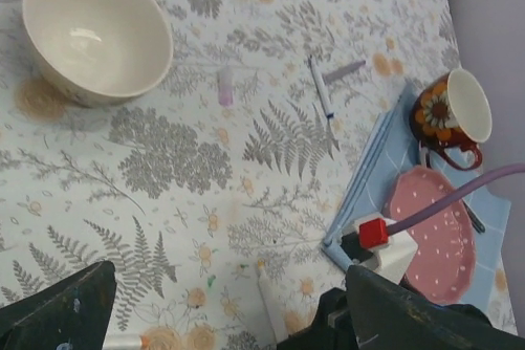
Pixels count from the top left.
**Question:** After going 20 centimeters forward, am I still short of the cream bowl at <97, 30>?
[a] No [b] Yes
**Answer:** [b]

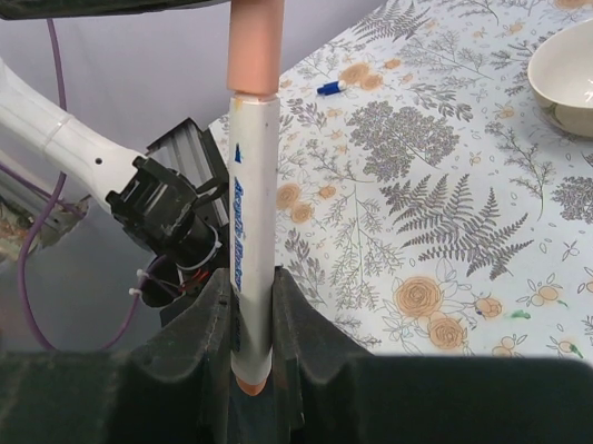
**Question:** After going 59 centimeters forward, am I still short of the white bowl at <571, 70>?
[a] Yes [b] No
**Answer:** [b]

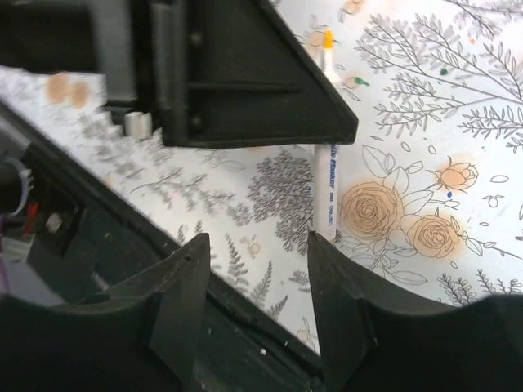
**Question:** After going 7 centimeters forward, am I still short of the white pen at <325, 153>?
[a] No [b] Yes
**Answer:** [a]

